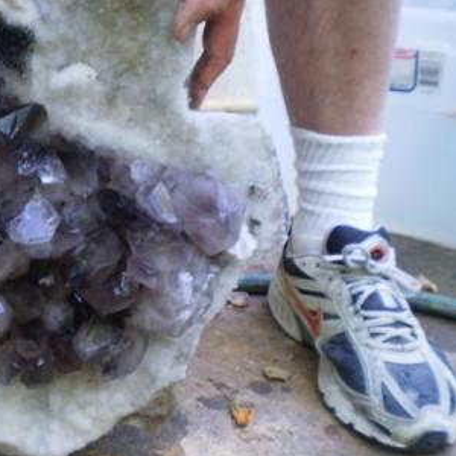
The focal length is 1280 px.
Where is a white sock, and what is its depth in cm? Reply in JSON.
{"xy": [333, 186], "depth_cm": 119.4}
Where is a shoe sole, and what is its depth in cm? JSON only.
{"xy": [335, 389], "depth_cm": 113.5}
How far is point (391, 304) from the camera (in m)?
1.146
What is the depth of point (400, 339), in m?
1.124
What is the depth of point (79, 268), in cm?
89.1
